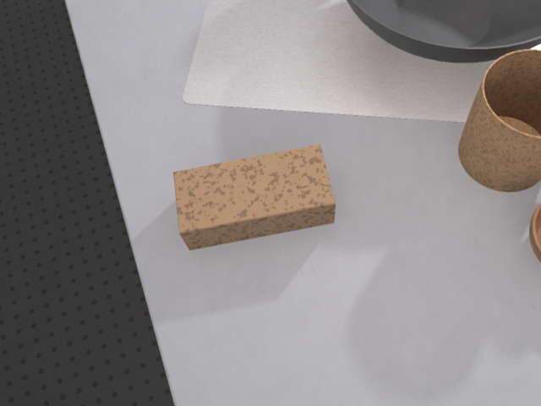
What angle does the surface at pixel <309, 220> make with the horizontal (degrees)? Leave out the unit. 90
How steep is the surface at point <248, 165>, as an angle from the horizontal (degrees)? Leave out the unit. 0
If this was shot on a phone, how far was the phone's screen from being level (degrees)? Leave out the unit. 27
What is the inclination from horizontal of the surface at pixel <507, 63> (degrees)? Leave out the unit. 90
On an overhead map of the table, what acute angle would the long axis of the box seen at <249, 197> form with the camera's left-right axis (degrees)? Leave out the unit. 10
